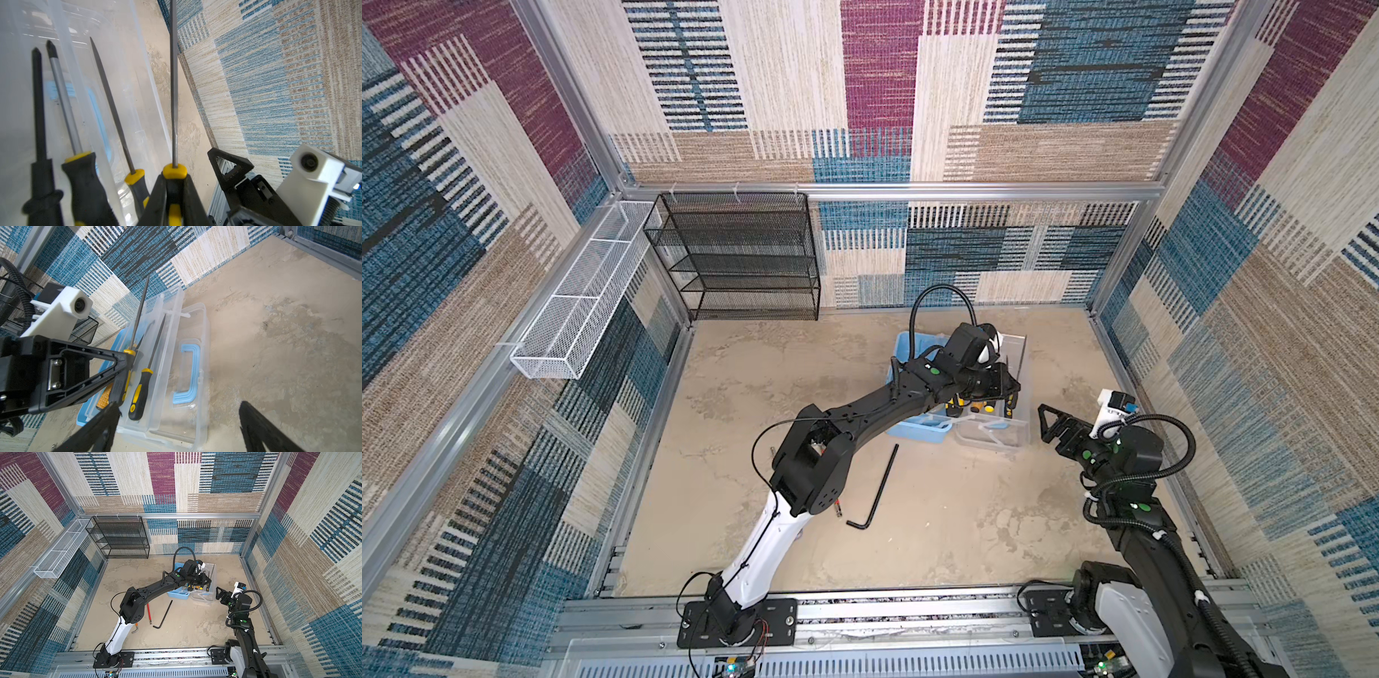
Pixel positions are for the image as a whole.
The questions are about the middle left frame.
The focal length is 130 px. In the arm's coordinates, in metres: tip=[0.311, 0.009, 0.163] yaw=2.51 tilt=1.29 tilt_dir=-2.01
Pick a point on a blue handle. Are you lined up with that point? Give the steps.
Blue handle: at (195, 374)
Spot straight below the gripper: (234, 437)
Gap right in the image ≈ -0.047 m
Gap up in the image ≈ 0.107 m
Image right, in the arm's axes = (cos(yaw), sin(yaw)) = (cos(2.51), sin(2.51)) = (-0.807, 0.590)
Image up, in the arm's axes = (-sin(yaw), cos(yaw)) = (-0.590, -0.807)
Move = gap right · image right + gap up · image up = -0.047 · (-0.807, 0.590) + 0.107 · (-0.590, -0.807) = (-0.025, -0.114) m
Target = tip + move = (0.311, 0.009) + (-0.025, -0.114) = (0.286, -0.105) m
Length of the move = √((-0.025)² + (-0.114)²) = 0.117 m
Lined up (within 0.02 m)? 0.117 ≥ 0.02, so no
